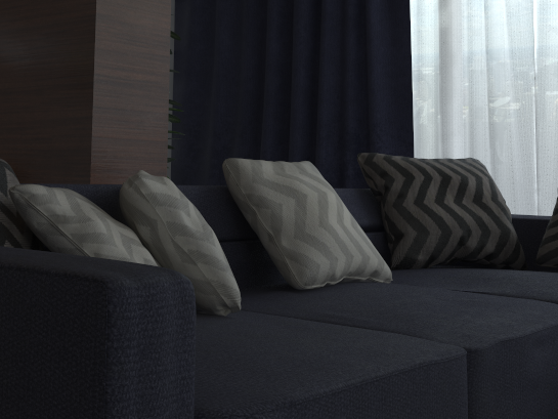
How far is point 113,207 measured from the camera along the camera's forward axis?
2.40m

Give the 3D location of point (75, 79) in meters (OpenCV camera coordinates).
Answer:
(-0.84, -0.53, 3.66)

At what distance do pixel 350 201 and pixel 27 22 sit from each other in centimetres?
163

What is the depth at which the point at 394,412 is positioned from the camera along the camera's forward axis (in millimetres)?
1726

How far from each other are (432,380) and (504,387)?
368 mm

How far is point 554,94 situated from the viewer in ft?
14.1

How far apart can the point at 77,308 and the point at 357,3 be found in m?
3.80

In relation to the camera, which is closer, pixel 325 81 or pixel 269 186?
pixel 269 186

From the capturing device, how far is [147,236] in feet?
6.89

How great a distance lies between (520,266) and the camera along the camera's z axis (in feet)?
11.8

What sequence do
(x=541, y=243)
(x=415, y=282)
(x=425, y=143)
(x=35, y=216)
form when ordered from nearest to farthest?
(x=35, y=216) → (x=415, y=282) → (x=541, y=243) → (x=425, y=143)

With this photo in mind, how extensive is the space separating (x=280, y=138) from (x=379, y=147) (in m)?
0.65

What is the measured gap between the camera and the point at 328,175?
4.87 m

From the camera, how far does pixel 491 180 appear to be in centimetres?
370

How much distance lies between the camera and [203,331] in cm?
185

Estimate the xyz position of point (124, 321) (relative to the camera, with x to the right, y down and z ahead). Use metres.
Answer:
(-0.21, 0.15, 1.23)

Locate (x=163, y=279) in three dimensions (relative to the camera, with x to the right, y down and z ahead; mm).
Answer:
(-164, 98, 1297)

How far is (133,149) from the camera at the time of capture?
12.5 feet

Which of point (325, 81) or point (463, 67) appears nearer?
point (463, 67)

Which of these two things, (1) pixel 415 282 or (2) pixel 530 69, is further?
(2) pixel 530 69

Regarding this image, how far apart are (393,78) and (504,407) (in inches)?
109

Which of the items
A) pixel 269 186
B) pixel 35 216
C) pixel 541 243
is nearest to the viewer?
pixel 35 216

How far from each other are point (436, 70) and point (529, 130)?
0.58 m
